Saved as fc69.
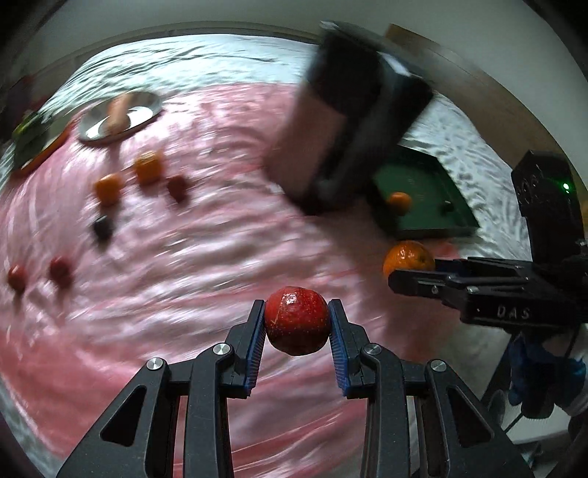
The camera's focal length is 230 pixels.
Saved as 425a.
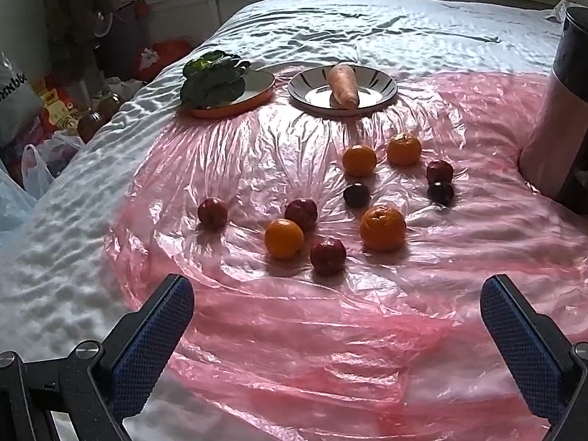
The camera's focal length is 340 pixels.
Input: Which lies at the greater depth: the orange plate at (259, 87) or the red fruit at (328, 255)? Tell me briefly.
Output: The orange plate, it's more distant.
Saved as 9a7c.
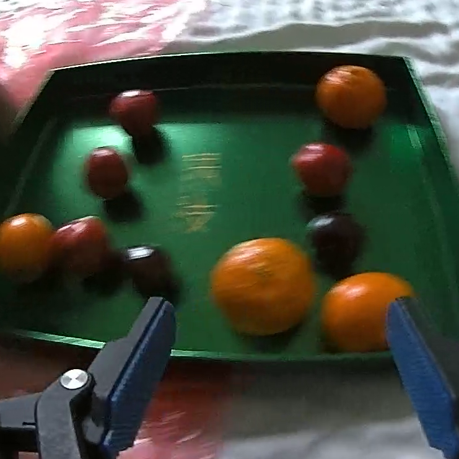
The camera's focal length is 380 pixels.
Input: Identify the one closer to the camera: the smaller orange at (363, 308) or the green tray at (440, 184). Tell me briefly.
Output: I'd say the smaller orange.
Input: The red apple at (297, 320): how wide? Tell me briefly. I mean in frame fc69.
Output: 3.1 centimetres, roughly.
